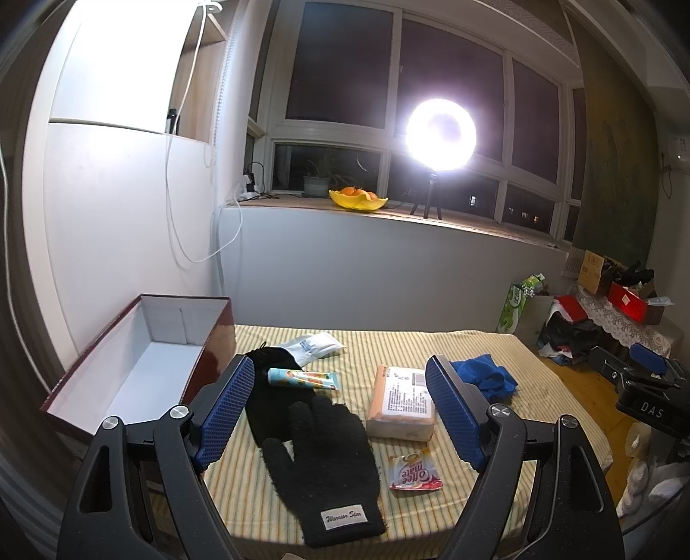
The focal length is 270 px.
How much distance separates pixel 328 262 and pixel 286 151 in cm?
92.3

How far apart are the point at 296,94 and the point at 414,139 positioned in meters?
0.884

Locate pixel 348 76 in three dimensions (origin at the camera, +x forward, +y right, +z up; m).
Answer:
(1.215, 0.049, 1.246)

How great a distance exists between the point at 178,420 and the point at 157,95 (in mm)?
559

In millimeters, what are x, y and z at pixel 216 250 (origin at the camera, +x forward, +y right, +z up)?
(795, -401, 116)

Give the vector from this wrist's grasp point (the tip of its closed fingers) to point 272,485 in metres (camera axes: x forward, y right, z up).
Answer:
(0.094, -0.074, -0.185)

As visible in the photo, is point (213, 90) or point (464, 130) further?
point (464, 130)

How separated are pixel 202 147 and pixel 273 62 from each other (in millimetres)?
1063

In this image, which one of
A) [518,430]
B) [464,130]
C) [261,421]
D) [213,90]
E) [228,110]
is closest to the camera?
[518,430]

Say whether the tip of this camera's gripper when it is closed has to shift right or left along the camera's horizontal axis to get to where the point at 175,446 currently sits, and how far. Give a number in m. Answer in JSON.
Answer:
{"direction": "left", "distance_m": 0.047}

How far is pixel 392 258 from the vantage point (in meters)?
0.865

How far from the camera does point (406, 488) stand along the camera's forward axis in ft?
0.728

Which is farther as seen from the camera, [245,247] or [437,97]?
[437,97]

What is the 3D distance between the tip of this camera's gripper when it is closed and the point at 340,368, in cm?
31.8

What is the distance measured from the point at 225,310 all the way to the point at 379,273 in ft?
1.933

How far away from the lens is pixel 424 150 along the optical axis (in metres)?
0.843

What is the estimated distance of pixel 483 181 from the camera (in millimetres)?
1522

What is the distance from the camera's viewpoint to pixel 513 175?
1.485 m

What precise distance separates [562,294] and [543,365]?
891 millimetres

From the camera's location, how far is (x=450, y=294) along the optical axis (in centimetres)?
93.8

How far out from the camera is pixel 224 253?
2.665 ft

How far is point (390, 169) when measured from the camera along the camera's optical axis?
57.23 inches

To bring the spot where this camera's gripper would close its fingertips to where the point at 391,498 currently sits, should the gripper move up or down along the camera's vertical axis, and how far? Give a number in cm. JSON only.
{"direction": "down", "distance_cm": 19.8}

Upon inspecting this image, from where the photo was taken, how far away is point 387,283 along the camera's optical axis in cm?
89.8

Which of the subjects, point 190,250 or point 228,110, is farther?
point 228,110

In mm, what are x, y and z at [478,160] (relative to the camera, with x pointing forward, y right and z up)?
(1449, 922, 840)

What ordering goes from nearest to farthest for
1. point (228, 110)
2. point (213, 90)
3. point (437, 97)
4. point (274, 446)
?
point (274, 446)
point (213, 90)
point (228, 110)
point (437, 97)
